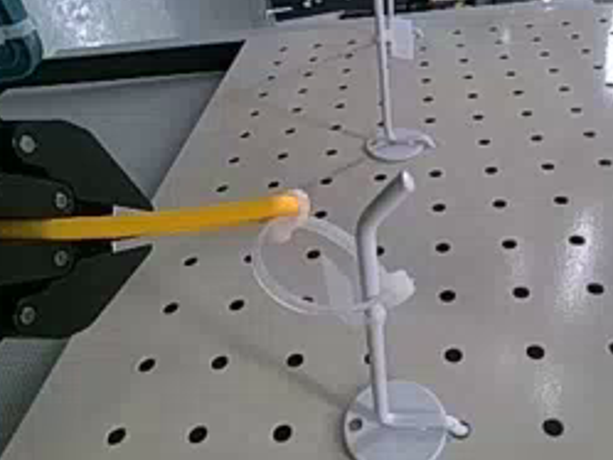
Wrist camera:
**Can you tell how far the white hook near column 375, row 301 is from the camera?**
The depth is 0.126 meters.

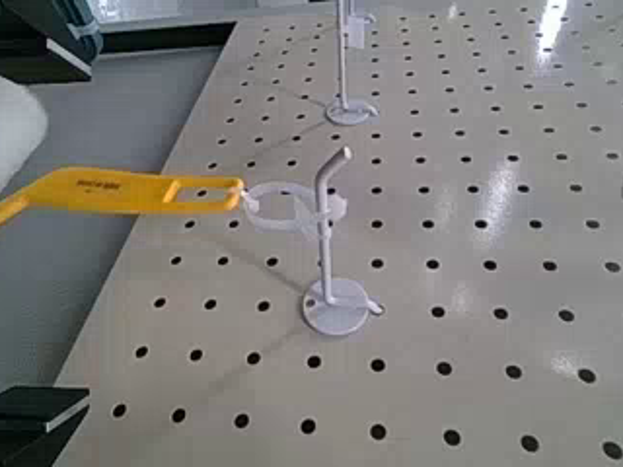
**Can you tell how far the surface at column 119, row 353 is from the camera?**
The depth is 0.206 meters.

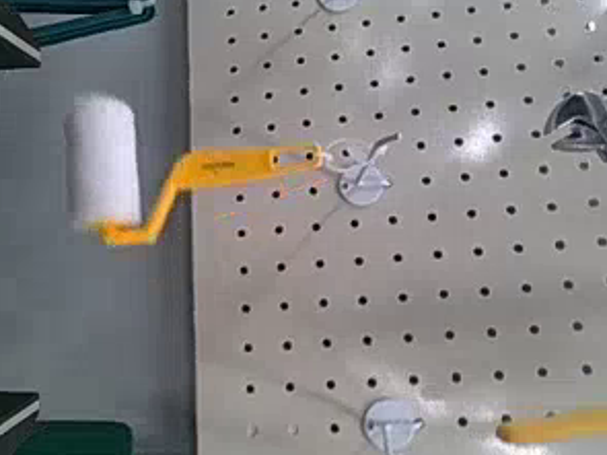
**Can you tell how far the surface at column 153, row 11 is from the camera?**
The depth is 0.280 meters.

